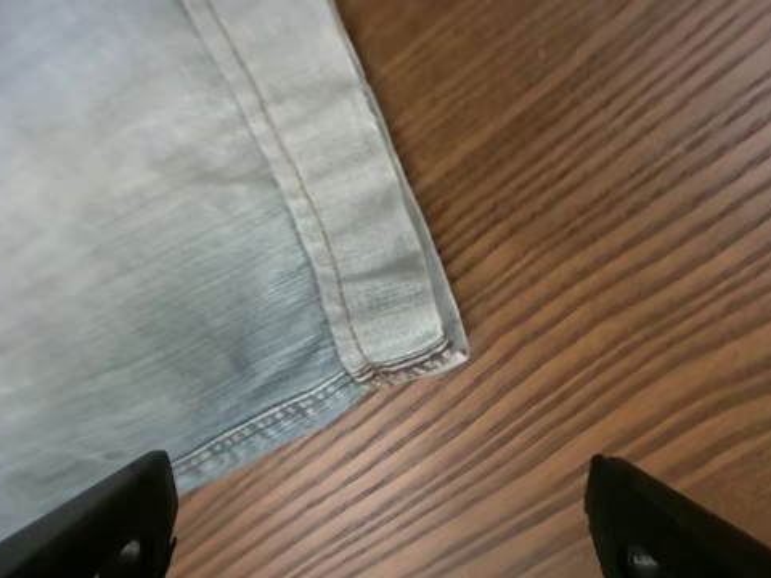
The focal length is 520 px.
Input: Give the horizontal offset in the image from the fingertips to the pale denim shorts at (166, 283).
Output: Left 7.1 centimetres.
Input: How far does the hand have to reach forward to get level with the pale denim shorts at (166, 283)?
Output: 7.7 centimetres.
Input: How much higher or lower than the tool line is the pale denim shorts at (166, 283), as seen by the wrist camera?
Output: Up 0.4 centimetres.
